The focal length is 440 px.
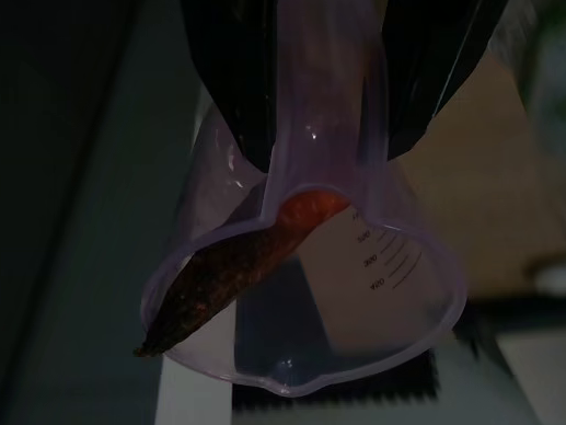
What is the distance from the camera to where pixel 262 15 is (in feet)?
0.214

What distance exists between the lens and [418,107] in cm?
7.9

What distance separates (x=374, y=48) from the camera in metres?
0.084

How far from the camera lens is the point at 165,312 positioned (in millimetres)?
92

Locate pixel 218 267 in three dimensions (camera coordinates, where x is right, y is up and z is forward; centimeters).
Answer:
(-1.4, -1.2, 9.4)

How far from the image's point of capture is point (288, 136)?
3.52 inches

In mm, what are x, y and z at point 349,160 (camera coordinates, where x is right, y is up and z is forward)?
(13, 10, 88)

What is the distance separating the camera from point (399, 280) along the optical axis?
131 millimetres

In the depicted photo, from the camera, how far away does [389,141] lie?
3.35 inches

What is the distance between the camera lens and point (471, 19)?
0.065 metres

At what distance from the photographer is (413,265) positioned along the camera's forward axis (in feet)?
0.424

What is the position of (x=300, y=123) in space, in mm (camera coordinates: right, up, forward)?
(4, 18, 89)
